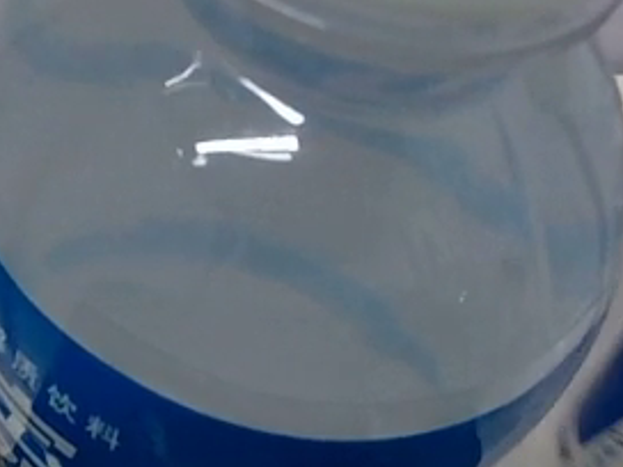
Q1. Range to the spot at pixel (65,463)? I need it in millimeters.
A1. 79 millimeters

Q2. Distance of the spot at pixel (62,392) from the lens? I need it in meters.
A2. 0.071 meters

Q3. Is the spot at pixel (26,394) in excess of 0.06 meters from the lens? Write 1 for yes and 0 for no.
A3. 1

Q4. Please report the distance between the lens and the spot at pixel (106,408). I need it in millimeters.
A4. 69 millimeters

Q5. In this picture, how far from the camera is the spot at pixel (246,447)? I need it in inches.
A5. 2.7 inches

